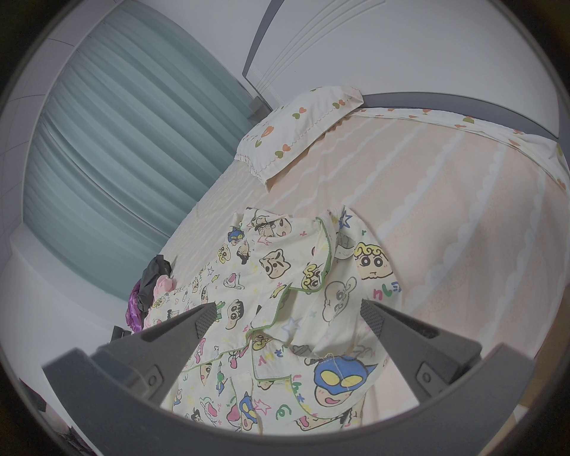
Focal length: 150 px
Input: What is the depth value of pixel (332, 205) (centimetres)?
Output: I'd say 23.5 centimetres.
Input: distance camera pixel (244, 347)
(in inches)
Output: It's 6.9 inches away.
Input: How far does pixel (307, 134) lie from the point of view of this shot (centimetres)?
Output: Roughly 37.8 centimetres from the viewpoint.
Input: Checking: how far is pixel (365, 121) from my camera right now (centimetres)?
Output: The camera is 31.1 centimetres from pixel (365, 121).
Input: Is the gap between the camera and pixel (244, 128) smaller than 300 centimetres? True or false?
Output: True.
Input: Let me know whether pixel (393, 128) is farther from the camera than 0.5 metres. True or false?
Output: False.
